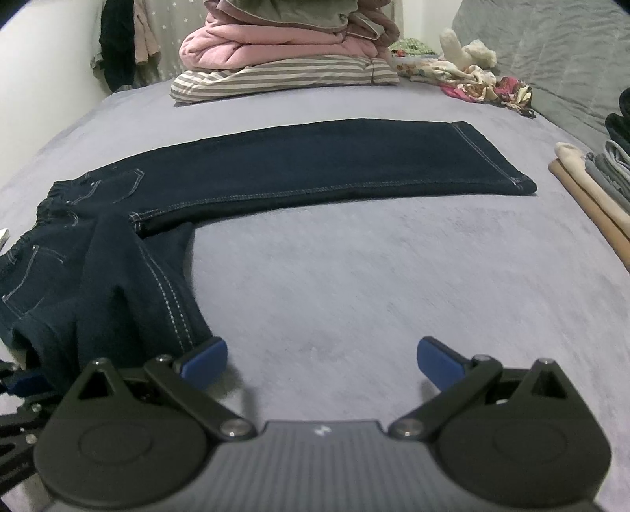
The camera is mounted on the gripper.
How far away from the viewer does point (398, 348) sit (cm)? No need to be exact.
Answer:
About 18 cm from the camera.
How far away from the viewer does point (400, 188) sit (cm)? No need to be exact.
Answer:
About 30 cm from the camera.
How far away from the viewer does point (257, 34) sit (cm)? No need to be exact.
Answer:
About 59 cm from the camera.
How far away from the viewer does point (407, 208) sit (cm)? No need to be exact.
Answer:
About 28 cm from the camera.
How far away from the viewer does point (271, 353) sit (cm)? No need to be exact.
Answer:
About 18 cm from the camera.
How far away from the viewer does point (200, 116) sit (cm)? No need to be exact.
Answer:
About 57 cm from the camera.
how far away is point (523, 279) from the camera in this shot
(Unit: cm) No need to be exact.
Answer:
Around 21 cm.
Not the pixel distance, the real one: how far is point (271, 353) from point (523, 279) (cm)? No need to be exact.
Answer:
Estimated: 22 cm.
